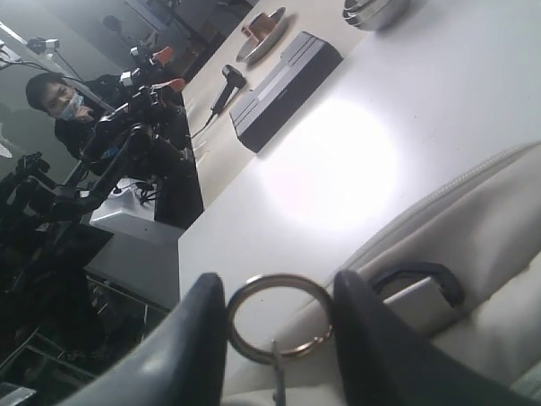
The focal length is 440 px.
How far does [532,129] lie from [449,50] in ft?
0.813

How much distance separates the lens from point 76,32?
10.867ft

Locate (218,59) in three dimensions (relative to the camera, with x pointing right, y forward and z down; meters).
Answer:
(-0.259, 2.170, -0.710)

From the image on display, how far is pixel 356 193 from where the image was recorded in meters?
0.590

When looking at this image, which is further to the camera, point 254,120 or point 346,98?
point 254,120

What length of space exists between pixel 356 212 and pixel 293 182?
203mm

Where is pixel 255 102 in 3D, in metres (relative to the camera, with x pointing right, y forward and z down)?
(-0.034, 1.016, -0.233)

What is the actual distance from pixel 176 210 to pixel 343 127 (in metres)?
0.878

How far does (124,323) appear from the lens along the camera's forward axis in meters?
2.251

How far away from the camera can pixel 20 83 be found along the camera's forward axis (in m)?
2.505

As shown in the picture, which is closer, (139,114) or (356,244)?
(356,244)

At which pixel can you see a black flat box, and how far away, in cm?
(284, 87), 93.5 cm

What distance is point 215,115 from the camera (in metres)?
1.479

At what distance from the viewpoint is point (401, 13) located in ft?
2.670

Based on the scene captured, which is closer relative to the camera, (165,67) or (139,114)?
(139,114)

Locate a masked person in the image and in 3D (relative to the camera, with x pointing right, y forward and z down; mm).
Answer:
[62, 96], at (-1128, 2394, -578)

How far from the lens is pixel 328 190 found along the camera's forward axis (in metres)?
0.649

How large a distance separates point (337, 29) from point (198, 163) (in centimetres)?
52.1

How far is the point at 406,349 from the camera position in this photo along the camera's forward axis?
75 mm

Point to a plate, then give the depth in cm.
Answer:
(251, 52), 156.2 cm

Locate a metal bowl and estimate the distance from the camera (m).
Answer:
(373, 6), 0.793 m
